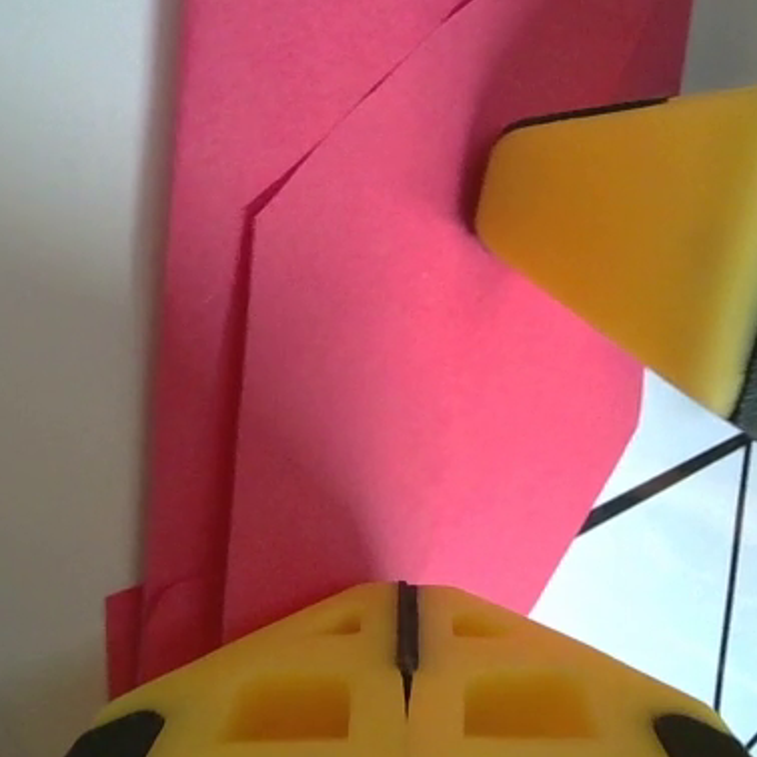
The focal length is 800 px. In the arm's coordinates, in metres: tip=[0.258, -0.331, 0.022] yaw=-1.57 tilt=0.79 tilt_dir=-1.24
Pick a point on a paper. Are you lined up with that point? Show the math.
Paper: at (401, 351)
Spot straight below the gripper: (344, 587)
Offset right in the image ~ 0.009 m
Offset up in the image ~ 0.030 m
Image right, in the arm's axes = (cos(yaw), sin(yaw)) = (cos(-1.57), sin(-1.57)) = (0.001, -1.000)
Image up, in the arm's axes = (-sin(yaw), cos(yaw)) = (1.000, 0.001)
Move = offset right * image right + offset up * image up = 0.009 * (0.001, -1.000) + 0.030 * (1.000, 0.001) = (0.030, -0.009) m
Goal = tip + move = (0.258, -0.331) + (0.030, -0.009) = (0.288, -0.340) m
Distance to move = sqrt(0.030**2 + (-0.009)**2) = 0.031 m
Lined up (within 0.02 m)? 0.031 >= 0.02, so no
